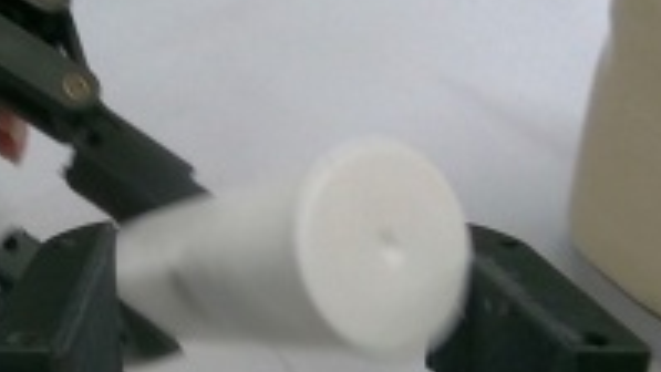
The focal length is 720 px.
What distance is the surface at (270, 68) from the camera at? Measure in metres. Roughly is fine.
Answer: 0.36 m
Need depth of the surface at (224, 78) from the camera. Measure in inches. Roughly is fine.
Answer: 14 in
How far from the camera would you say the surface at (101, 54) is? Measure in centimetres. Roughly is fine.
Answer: 38 cm
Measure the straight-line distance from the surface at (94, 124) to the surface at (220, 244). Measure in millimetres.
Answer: 50 mm
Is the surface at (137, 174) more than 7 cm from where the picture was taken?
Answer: yes
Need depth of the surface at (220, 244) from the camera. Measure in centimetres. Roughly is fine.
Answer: 11 cm
